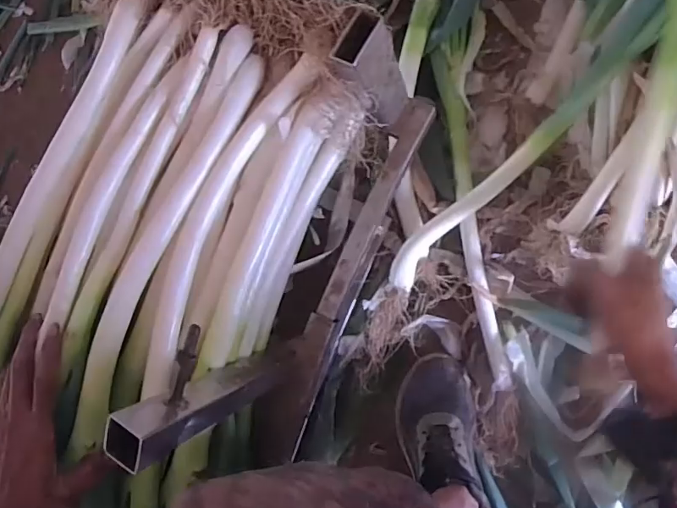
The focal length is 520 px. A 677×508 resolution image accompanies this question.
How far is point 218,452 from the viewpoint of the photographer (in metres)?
0.418

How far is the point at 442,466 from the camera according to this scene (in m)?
0.579

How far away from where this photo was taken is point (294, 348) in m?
0.502

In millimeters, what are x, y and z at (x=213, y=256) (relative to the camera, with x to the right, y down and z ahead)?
(-107, 3, 429)

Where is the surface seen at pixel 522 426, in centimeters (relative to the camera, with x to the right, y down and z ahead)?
(22.7, 22.7, 62.2)

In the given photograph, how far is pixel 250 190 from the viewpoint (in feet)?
1.399

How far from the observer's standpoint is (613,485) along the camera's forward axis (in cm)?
57.1

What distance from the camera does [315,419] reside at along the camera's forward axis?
681 mm

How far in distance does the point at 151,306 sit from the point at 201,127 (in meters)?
0.146

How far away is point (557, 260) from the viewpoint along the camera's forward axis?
53.7 centimetres

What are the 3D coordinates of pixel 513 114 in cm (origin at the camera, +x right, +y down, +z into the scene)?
(21.9, -18.3, 63.1)

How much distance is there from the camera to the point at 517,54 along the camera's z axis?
64.7 cm

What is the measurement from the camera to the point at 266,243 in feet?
1.387
